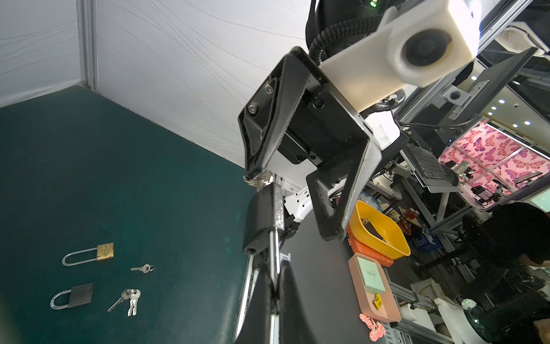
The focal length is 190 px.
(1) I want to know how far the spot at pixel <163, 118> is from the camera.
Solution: It's 77.1cm away.
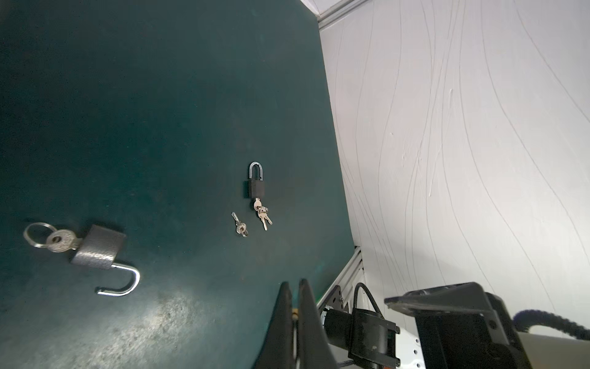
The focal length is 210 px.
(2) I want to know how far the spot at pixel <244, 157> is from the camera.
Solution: It's 34.4cm away.
